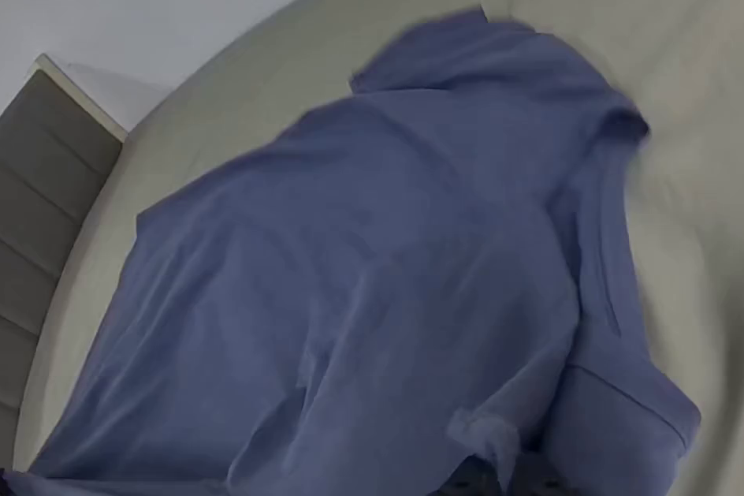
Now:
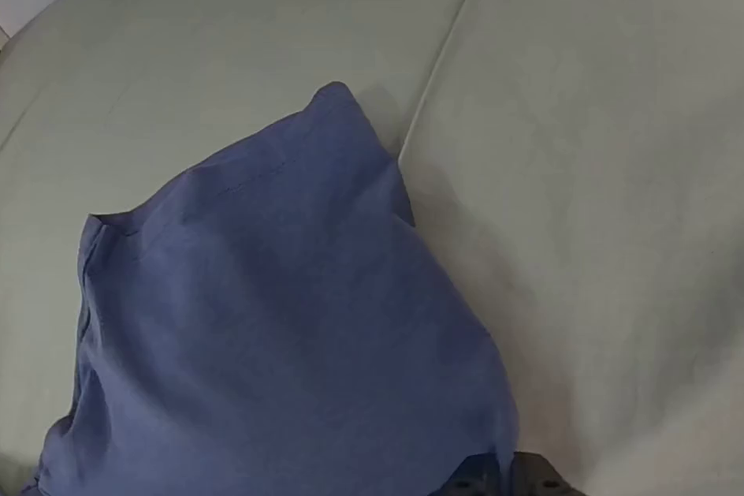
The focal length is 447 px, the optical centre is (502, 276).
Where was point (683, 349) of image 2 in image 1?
[629, 75]
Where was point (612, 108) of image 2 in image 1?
[585, 18]
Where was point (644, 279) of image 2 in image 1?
[608, 62]
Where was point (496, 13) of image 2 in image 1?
[523, 2]
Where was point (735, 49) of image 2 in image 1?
out of view
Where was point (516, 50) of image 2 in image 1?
[537, 12]
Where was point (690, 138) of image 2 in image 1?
[622, 17]
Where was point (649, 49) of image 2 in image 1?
out of view
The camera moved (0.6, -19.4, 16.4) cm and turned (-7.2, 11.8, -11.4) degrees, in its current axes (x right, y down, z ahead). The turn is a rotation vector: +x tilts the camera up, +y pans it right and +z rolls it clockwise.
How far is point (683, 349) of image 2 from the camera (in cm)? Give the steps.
Same point in image 1: (629, 75)
Lens distortion: too large to triangulate
Depth: about 13.5 cm
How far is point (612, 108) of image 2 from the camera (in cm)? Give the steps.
Same point in image 1: (585, 18)
Lens distortion: too large to triangulate
Depth: about 17.8 cm
